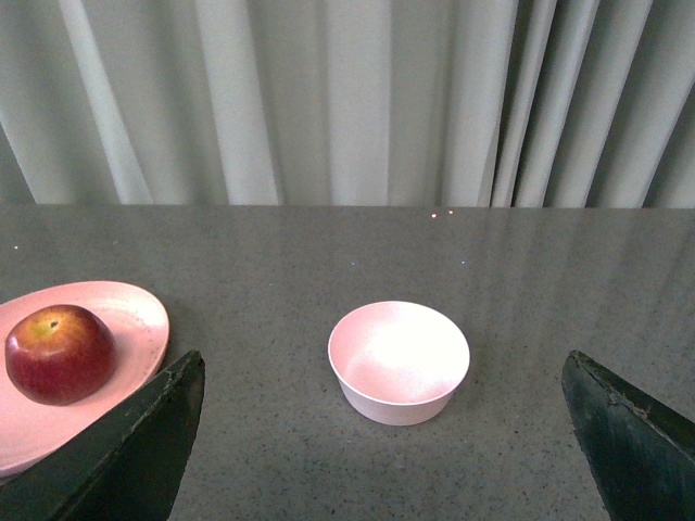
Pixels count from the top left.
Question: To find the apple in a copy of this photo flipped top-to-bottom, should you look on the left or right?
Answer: left

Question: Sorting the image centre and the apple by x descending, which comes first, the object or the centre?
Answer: the centre

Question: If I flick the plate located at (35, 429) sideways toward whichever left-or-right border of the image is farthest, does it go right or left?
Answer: right

